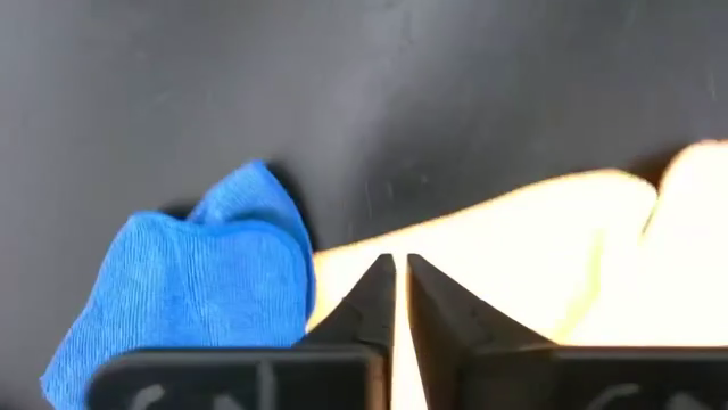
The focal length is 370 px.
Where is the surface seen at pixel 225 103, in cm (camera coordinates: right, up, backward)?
(-6.7, 5.0, -17.4)

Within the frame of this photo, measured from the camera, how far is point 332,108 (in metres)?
0.17

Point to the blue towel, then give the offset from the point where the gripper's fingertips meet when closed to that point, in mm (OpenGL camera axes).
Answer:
(195, 297), offset (-82, -19, -45)

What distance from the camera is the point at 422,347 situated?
8.6cm

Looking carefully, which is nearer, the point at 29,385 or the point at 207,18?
the point at 207,18

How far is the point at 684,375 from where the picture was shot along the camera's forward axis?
36mm

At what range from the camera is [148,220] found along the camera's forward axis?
0.15 m

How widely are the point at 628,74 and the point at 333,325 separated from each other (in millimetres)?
174

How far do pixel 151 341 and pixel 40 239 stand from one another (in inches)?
3.65

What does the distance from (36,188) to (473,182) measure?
21.7cm

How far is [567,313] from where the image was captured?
161 mm

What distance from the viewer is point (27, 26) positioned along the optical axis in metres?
0.17

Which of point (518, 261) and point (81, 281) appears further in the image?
point (81, 281)

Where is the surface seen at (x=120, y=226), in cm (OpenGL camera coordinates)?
(-12.5, -0.9, -18.5)

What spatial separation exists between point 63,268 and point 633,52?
294 millimetres

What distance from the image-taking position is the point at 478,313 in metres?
0.07

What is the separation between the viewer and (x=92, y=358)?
0.16 m
